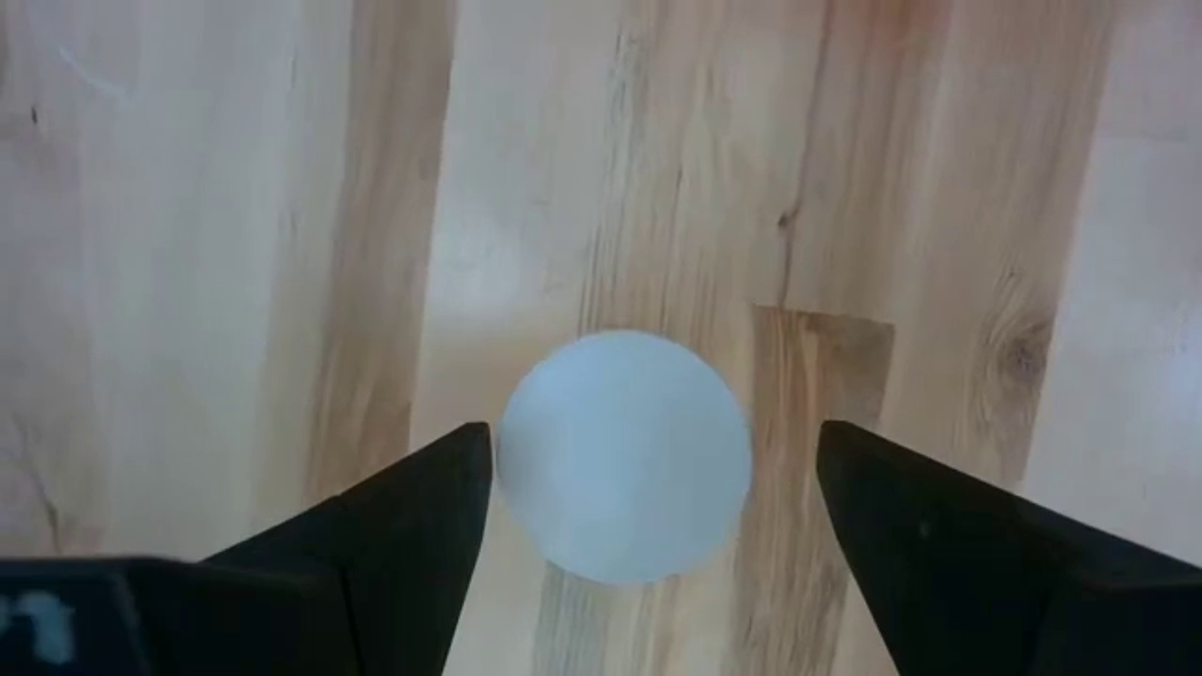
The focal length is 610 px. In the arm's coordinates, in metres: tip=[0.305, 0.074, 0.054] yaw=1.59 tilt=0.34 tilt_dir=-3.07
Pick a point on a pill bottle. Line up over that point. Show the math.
Pill bottle: at (624, 453)
Going straight down, the gripper lands at: (661, 449)
Gap right in the picture ~ -0.007 m
Gap up in the picture ~ 0.001 m
Picture right, in the arm's axes = (cos(yaw), sin(yaw)) = (cos(1.59), sin(1.59)) = (-0.019, 1.000)
Picture up, in the arm's axes = (-sin(yaw), cos(yaw)) = (-1.000, -0.019)
Move = gap right * picture right + gap up * picture up = -0.007 * (-0.019, 1.000) + 0.001 * (-1.000, -0.019) = (-0.001, -0.007) m
Goal = tip + move = (0.305, 0.074) + (-0.001, -0.007) = (0.304, 0.067) m
Distance to move = sqrt((-0.001)**2 + (-0.007)**2) = 0.007 m
Already lined up (within 0.02 m)? 0.007 < 0.02, so yes
